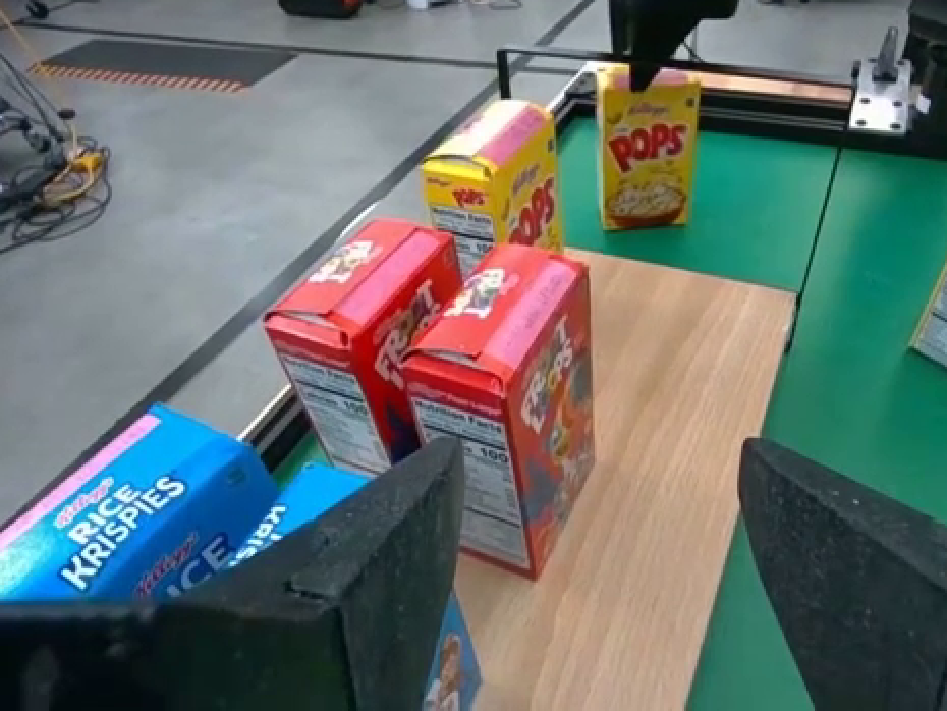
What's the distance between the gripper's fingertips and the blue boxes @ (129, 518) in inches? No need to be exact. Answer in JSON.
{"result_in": 6}
